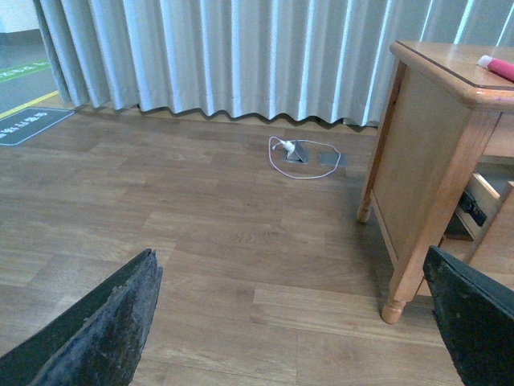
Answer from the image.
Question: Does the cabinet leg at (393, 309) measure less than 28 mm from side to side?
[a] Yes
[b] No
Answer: b

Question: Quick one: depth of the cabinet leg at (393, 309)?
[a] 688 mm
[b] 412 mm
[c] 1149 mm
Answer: a

